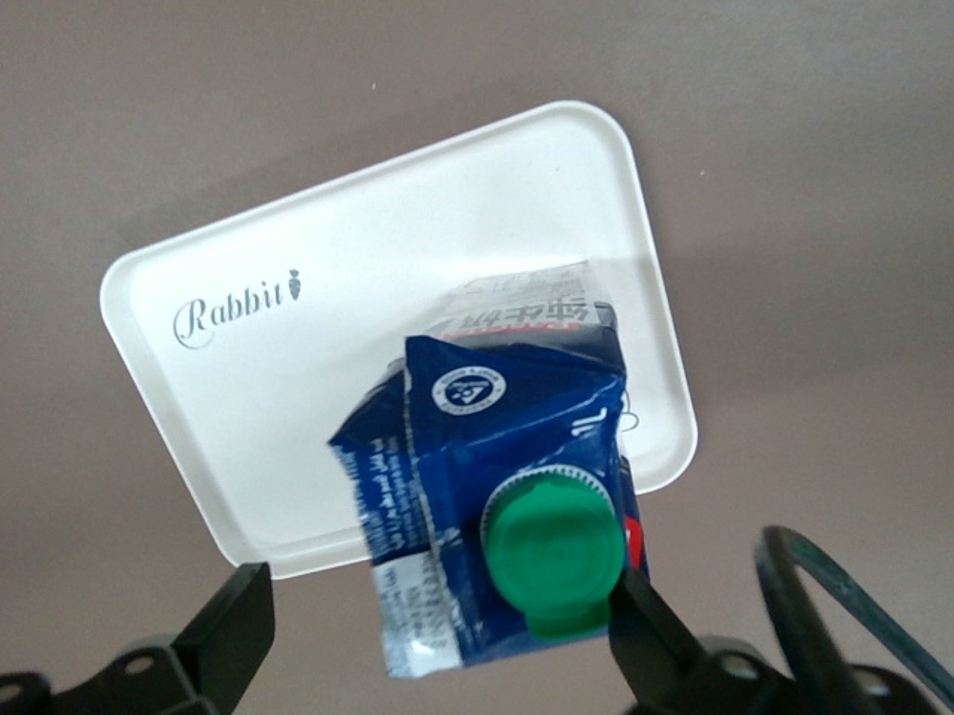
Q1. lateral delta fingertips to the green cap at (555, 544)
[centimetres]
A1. 2.6 right

